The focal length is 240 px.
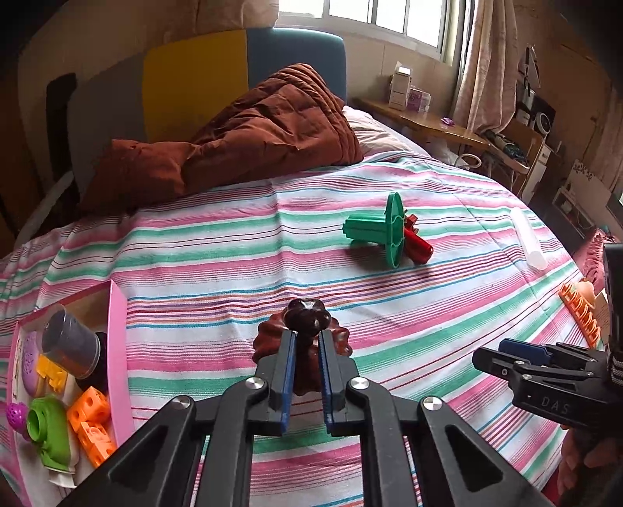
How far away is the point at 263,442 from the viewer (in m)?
0.125

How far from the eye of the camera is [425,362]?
17.1 cm

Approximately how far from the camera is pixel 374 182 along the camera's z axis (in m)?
0.353

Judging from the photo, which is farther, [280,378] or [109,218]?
[109,218]

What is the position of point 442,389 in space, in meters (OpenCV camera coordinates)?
(0.110, 0.093, 0.153)

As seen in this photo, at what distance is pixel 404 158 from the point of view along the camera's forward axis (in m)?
0.433

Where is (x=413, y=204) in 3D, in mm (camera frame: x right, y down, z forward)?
(163, -104, 327)

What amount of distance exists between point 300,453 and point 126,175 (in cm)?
36.5

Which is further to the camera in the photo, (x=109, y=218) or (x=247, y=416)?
(x=109, y=218)

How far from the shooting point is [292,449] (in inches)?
4.88

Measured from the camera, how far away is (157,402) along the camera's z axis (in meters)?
0.130

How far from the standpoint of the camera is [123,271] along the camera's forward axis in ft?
0.672

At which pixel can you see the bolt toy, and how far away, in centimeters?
(417, 243), 23.8 centimeters

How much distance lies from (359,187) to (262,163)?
147mm

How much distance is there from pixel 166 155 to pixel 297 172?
204 mm

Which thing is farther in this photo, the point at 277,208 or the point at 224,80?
the point at 224,80

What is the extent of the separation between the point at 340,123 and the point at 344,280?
334 millimetres

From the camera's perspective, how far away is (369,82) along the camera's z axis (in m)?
0.923
